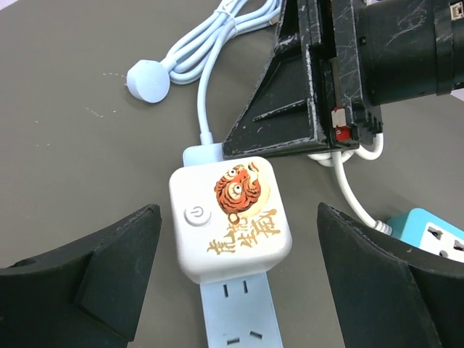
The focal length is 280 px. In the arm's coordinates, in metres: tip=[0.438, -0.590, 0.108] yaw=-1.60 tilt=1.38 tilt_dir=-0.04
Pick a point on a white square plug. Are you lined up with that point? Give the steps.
White square plug: pixel (230, 220)
Spot straight below the gripper: (237, 210)
Error right in the image: about -0.004 m
Error up in the image: about -0.008 m
Image right, in the arm's axes = (cos(yaw), sin(yaw)) = (cos(-1.60), sin(-1.60)) = (-0.029, -1.000)
Image up, in the arm's axes = (-sin(yaw), cos(yaw)) = (1.000, -0.029)
Move = error right * image right + error up * image up = -0.004 * (-0.029, -1.000) + (-0.008) * (1.000, -0.029) = (-0.008, 0.004) m
Target = tip + move = (0.438, -0.590) + (-0.008, 0.004) = (0.430, -0.586) m
Distance to move = sqrt((-0.008)^2 + 0.004^2) = 0.009 m
Lined up (within 0.02 m)? 0.009 < 0.02, so yes
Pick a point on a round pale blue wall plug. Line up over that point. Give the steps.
Round pale blue wall plug: pixel (148, 81)
Spot straight below the gripper: (237, 210)
Error right in the image: about -0.077 m
Error up in the image: about 0.137 m
Image right, in the arm's axes = (cos(yaw), sin(yaw)) = (cos(-1.60), sin(-1.60)) = (-0.029, -1.000)
Image up, in the arm's axes = (-sin(yaw), cos(yaw)) = (1.000, -0.029)
Move = error right * image right + error up * image up = -0.077 * (-0.029, -1.000) + 0.137 * (1.000, -0.029) = (0.139, 0.073) m
Target = tip + move = (0.438, -0.590) + (0.139, 0.073) = (0.577, -0.517) m
Distance to move = sqrt(0.139^2 + 0.073^2) = 0.157 m
Lined up before moving (within 0.02 m)? 0.157 >= 0.02, so no
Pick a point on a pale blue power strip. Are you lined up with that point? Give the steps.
Pale blue power strip: pixel (241, 322)
Spot straight below the gripper: (237, 210)
Error right in the image: about 0.006 m
Error up in the image: about -0.052 m
Image right, in the arm's axes = (cos(yaw), sin(yaw)) = (cos(-1.60), sin(-1.60)) = (-0.029, -1.000)
Image up, in the arm's axes = (-sin(yaw), cos(yaw)) = (1.000, -0.029)
Move = error right * image right + error up * image up = 0.006 * (-0.029, -1.000) + (-0.052) * (1.000, -0.029) = (-0.052, -0.004) m
Target = tip + move = (0.438, -0.590) + (-0.052, -0.004) = (0.386, -0.594) m
Distance to move = sqrt((-0.052)^2 + (-0.004)^2) = 0.052 m
Lined up (within 0.02 m)? 0.052 >= 0.02, so no
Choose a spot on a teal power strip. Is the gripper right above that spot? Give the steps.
Teal power strip: pixel (435, 243)
Spot straight below the gripper: (237, 210)
Error right in the image: about 0.144 m
Error up in the image: about -0.001 m
Image right, in the arm's axes = (cos(yaw), sin(yaw)) = (cos(-1.60), sin(-1.60)) = (-0.029, -1.000)
Image up, in the arm's axes = (-sin(yaw), cos(yaw)) = (1.000, -0.029)
Move = error right * image right + error up * image up = 0.144 * (-0.029, -1.000) + (-0.001) * (1.000, -0.029) = (-0.005, -0.144) m
Target = tip + move = (0.438, -0.590) + (-0.005, -0.144) = (0.433, -0.734) m
Distance to move = sqrt((-0.005)^2 + (-0.144)^2) = 0.144 m
Lined up (within 0.02 m)? 0.144 >= 0.02, so no
